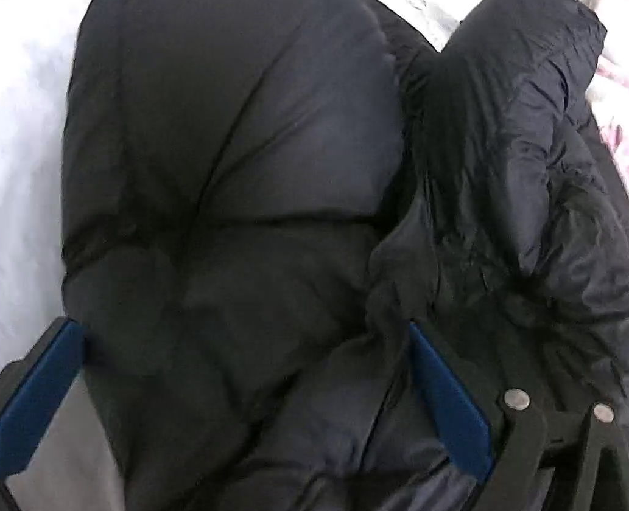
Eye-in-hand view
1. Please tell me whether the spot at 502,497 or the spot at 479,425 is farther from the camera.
the spot at 479,425
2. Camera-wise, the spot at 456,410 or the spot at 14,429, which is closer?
the spot at 14,429
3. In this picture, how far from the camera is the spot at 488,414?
7.2 centimeters
